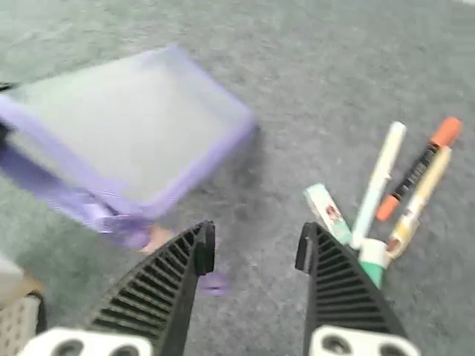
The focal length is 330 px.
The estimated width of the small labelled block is 20 millimetres.
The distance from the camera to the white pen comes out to 331 millimetres.
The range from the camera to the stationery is 328 millimetres.
